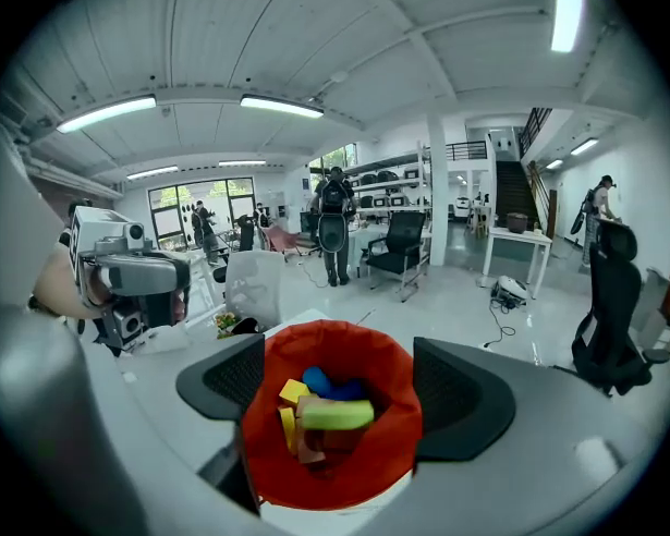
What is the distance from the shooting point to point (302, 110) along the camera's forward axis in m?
1.685

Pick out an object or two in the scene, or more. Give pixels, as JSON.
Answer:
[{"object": "red container", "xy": [346, 476]}, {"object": "green block", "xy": [338, 414]}]

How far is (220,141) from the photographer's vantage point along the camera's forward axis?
2.503 meters

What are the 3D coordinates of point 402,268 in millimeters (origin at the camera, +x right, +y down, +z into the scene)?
(705, 10, 1639)

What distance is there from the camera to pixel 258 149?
10.668 ft

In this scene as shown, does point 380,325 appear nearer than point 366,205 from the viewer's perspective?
Yes

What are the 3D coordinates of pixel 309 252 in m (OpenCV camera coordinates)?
(-0.653, -0.410, 4.212)

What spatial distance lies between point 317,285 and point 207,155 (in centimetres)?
397.7

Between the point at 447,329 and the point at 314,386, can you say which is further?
the point at 447,329

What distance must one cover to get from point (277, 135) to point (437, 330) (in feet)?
14.741

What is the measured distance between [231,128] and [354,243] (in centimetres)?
318.2

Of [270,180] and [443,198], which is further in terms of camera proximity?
[270,180]

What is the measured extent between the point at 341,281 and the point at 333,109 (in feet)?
9.939

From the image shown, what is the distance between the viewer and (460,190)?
5.993 m

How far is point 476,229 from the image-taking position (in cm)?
366.7

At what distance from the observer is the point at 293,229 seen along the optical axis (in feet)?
20.180

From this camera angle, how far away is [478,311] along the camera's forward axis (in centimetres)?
143.7

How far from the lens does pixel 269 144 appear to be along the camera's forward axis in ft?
10.909
